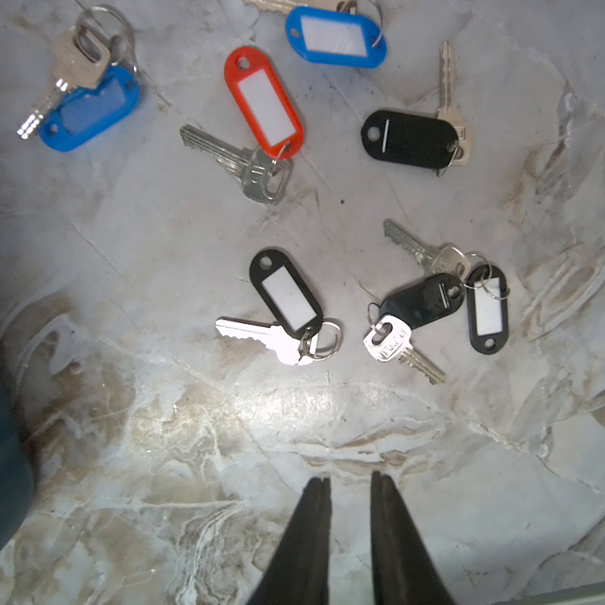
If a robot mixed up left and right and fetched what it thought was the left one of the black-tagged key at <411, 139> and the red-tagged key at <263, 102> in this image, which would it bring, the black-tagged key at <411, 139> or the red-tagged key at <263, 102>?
The black-tagged key.
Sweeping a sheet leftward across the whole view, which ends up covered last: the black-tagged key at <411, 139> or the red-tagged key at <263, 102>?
The red-tagged key.
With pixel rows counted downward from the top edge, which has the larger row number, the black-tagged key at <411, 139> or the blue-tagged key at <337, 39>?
The black-tagged key.
